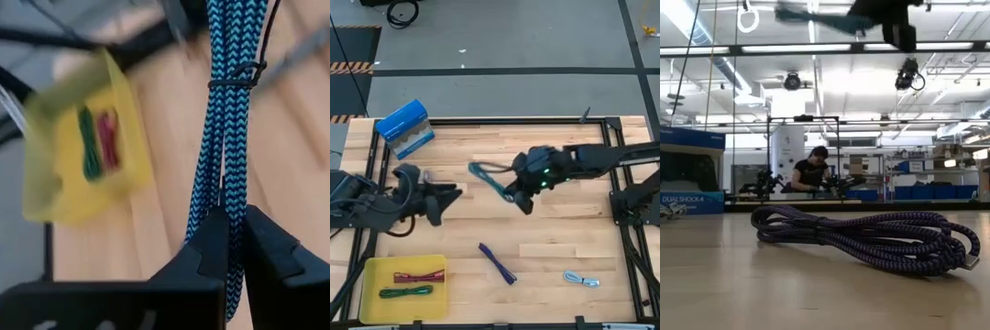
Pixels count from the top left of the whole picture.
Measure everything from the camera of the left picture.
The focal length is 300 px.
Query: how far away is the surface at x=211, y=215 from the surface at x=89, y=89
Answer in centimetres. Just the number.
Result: 54.4
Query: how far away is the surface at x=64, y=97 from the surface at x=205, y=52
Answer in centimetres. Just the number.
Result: 28.2
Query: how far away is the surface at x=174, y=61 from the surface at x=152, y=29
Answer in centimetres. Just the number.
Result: 8.8
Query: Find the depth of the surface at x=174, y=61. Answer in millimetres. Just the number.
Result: 532
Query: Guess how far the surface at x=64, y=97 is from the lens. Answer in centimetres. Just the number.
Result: 59.7
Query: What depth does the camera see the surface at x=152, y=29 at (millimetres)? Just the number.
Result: 567
